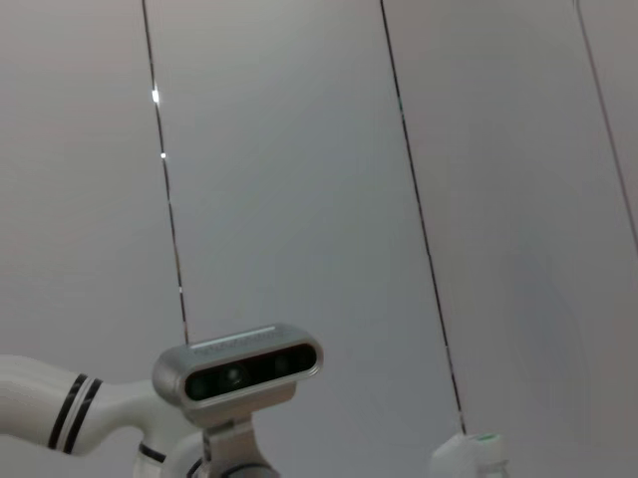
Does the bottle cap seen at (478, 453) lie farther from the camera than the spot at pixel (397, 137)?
No
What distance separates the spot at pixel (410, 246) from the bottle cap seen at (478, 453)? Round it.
Straight line: 21 inches.
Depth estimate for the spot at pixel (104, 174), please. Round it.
About 34 inches from the camera.
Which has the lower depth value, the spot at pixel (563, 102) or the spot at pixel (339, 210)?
The spot at pixel (563, 102) is nearer the lens.
